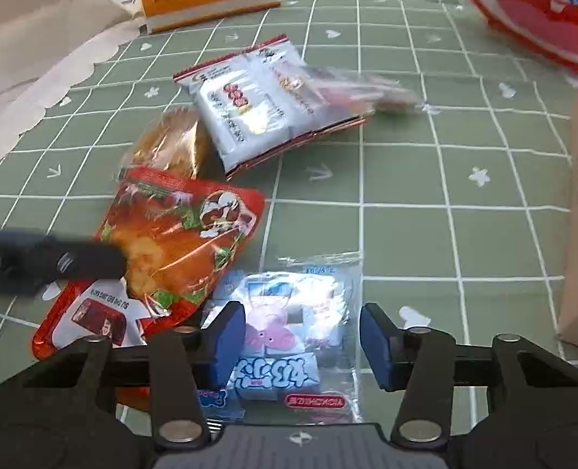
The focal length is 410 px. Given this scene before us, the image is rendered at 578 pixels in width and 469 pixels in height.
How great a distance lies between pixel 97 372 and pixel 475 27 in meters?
0.436

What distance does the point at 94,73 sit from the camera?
36.5cm

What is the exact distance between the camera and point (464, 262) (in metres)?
0.193

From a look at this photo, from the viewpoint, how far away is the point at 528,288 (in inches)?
7.03

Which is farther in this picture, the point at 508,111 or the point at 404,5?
the point at 404,5

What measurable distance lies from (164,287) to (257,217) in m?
0.055

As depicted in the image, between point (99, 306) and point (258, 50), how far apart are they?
7.61 inches

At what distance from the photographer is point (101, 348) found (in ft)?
0.276

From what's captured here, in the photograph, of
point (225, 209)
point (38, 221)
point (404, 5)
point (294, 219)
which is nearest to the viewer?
point (225, 209)

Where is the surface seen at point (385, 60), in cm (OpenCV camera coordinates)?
(8.2, -14.8, 31.8)

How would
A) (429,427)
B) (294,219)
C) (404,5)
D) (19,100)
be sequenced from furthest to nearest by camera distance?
(404,5)
(19,100)
(294,219)
(429,427)

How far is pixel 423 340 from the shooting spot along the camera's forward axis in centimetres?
9.2

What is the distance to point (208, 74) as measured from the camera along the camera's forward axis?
9.68 inches

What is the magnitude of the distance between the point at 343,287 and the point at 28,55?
1.684 ft

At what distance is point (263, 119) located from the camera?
0.223 m

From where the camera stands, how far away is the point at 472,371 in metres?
0.082

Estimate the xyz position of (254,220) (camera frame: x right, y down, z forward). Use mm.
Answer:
(-16, -7, 192)

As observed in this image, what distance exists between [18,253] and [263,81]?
17.7 centimetres

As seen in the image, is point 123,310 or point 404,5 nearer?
point 123,310

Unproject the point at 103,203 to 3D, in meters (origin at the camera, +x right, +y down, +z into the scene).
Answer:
(-0.120, -0.019, 0.244)

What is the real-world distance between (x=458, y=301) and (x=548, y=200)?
98 millimetres

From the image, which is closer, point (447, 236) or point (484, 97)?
point (447, 236)

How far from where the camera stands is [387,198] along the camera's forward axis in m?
0.224
